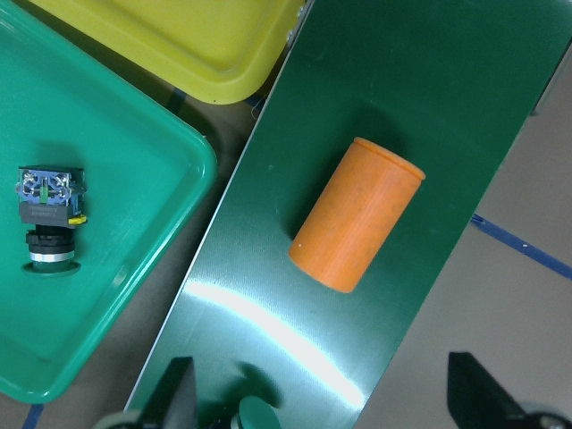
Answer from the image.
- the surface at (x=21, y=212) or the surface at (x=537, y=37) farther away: the surface at (x=21, y=212)
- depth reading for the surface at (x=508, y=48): 25 centimeters
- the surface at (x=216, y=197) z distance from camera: 32 centimeters
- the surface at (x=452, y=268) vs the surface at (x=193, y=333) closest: the surface at (x=193, y=333)
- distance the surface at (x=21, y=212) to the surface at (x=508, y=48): 33 centimeters
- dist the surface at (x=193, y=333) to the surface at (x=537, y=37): 28 centimeters
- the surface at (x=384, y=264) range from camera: 27 centimeters
